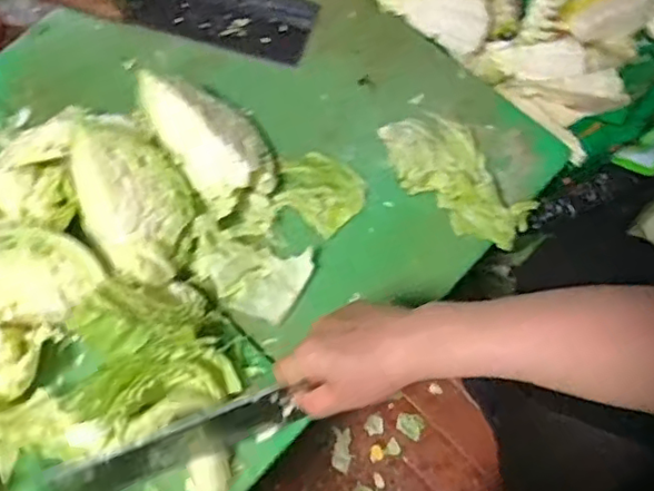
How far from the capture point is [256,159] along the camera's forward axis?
26.31 inches

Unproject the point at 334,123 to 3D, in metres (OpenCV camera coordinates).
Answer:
(0.010, -0.132, 0.727)

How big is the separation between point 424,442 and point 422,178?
1.334ft

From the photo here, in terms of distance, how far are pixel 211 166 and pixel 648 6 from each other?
530 mm

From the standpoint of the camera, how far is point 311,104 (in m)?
0.740

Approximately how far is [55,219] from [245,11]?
309mm

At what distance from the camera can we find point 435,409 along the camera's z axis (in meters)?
0.907

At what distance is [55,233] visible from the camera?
2.089ft

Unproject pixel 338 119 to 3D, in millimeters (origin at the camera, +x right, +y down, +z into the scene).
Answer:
(15, -135, 727)

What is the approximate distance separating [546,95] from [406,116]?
174 mm

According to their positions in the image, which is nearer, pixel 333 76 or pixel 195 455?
pixel 195 455

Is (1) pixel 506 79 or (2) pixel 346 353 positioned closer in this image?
(2) pixel 346 353

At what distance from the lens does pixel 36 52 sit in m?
0.800

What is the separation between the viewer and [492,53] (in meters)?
0.767

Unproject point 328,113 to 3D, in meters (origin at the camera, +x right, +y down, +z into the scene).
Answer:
(0.004, -0.143, 0.732)

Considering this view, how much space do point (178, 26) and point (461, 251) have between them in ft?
1.331

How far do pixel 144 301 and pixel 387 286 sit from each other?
0.770 ft

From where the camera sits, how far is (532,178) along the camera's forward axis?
674 mm

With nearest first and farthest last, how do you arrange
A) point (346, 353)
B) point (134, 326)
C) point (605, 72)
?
1. point (346, 353)
2. point (134, 326)
3. point (605, 72)

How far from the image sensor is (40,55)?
798mm

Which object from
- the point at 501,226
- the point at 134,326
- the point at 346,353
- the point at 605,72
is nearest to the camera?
the point at 346,353

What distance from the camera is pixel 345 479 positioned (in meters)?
0.890

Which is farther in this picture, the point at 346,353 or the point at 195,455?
the point at 195,455
